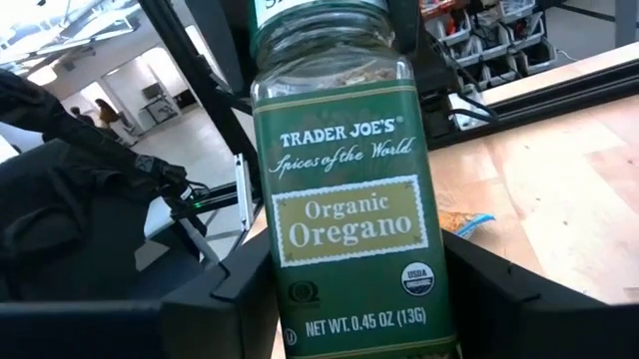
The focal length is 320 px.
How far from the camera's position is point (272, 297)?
0.274 feet

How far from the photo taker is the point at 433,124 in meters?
0.54

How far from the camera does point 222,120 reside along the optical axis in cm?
60.5

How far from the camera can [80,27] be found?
162.13 inches

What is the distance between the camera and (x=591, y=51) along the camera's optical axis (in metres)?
2.39

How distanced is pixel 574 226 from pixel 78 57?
547.9 centimetres

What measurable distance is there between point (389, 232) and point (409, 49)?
0.157 feet

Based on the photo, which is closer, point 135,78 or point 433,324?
point 433,324

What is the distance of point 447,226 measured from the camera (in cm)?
34.2

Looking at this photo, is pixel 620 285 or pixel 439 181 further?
pixel 439 181

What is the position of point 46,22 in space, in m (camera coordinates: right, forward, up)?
(-3.391, 3.940, 1.967)

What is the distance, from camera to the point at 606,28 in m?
2.60

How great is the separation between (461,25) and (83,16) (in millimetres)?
4648

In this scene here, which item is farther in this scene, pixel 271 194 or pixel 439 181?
pixel 439 181

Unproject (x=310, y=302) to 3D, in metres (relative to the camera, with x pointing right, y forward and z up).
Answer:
(-0.003, 0.073, -0.027)

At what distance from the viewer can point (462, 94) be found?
570 mm

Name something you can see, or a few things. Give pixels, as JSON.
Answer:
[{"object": "clear glass oregano jar", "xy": [349, 189]}]

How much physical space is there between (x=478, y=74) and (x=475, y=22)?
0.29 meters
